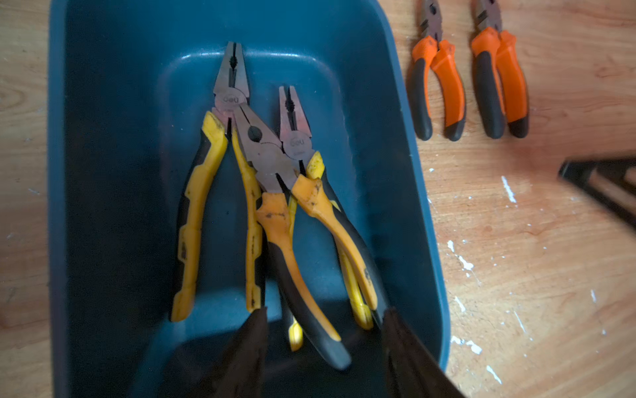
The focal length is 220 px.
fingertip-to-blue tub seen at x=135, y=60 displacement (cm) = left 11.1, then up 9.4, then forward 9.0
the orange-handled pliers seen at x=502, y=96 depth along approach from the gripper tips (cm) = 18.5
the orange-handled pliers seen at x=502, y=96 up/down offset (gripper frame) (cm) = up 6.8
the orange-handled pliers seen at x=502, y=96 L-R distance from jaws (cm) = right 18.8
